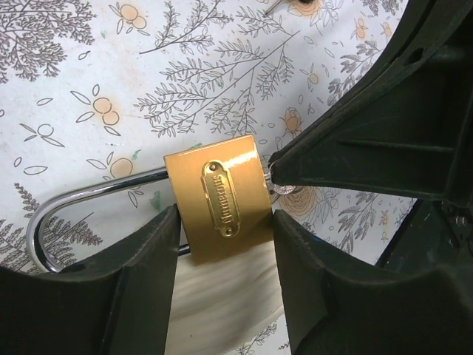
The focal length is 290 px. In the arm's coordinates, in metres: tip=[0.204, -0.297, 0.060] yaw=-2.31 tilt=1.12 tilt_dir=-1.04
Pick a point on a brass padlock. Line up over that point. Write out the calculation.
Brass padlock: pixel (217, 179)
Going straight down, the gripper lands at: (228, 215)
Error right in the picture ≈ -0.012 m
Error up in the picture ≈ 0.016 m
Picture right, in the arm's axes = (cos(yaw), sin(yaw)) = (cos(-2.31), sin(-2.31)) = (-0.674, -0.739)
Picture up, in the arm's axes = (-sin(yaw), cos(yaw)) = (0.739, -0.674)
Move = error right × picture right + error up × picture up = -0.012 × (-0.674, -0.739) + 0.016 × (0.739, -0.674) = (0.020, -0.002) m
New position = tip + move = (0.204, -0.297) + (0.020, -0.002) = (0.224, -0.299) m
Length of the move = √(0.020² + (-0.002)²) = 0.02010 m
Lined up before the move (within 0.02 m)? 0.02010 ≥ 0.02, so no
